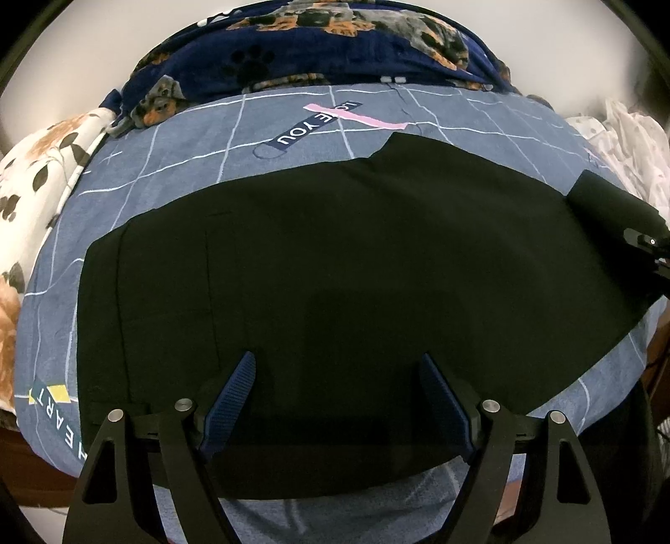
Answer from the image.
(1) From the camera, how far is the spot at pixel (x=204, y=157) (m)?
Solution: 0.221 m.
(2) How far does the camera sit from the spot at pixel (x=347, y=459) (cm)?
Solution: 9.6 cm.
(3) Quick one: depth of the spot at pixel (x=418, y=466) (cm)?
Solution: 9.6 cm.
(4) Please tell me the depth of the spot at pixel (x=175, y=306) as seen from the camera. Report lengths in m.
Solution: 0.116 m.
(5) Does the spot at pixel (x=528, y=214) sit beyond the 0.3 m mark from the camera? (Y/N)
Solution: N.
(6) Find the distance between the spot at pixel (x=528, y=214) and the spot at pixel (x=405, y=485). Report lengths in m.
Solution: 0.213 m.
